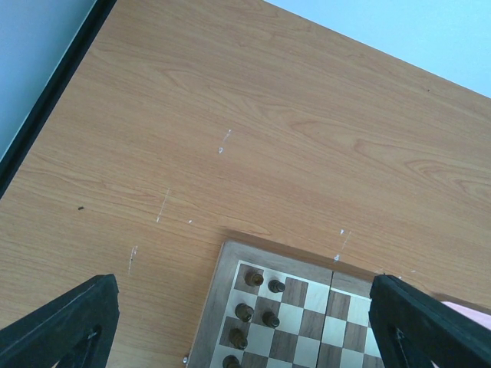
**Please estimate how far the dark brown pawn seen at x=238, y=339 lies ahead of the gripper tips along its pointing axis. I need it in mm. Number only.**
144

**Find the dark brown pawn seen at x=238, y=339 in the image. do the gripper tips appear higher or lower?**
higher

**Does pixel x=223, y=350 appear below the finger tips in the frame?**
yes

